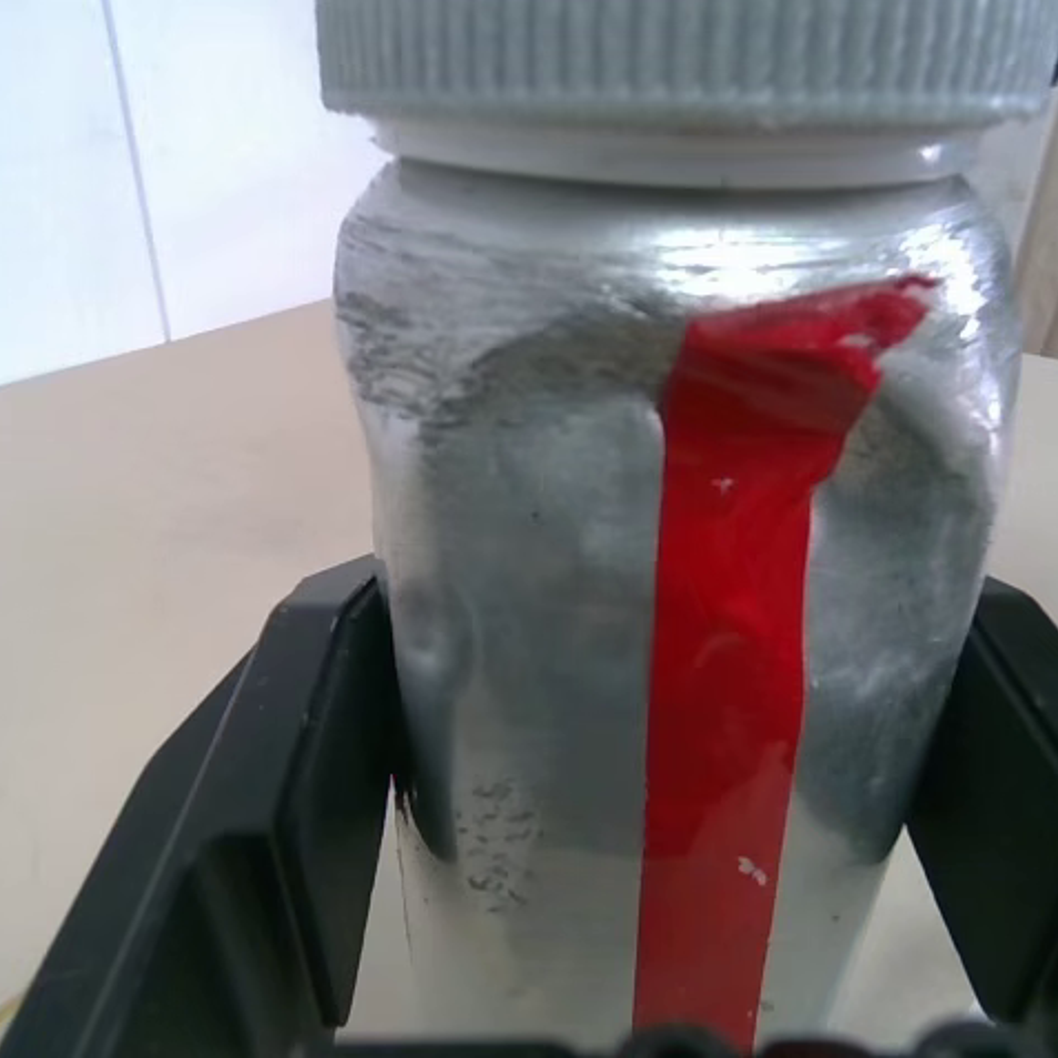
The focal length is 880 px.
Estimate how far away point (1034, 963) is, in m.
0.066
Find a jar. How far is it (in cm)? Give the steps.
Pixel: (568, 659)
Edges: (375, 520), (992, 520)
Apparent span = 992 − 375 = 617 px
Real span ≈ 4.6 cm
Distance from the camera = focal length × real span / apparent span = 880 × 4.6 / 617 = 6.6 cm
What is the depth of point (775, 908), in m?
0.074
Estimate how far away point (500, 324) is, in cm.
5.8
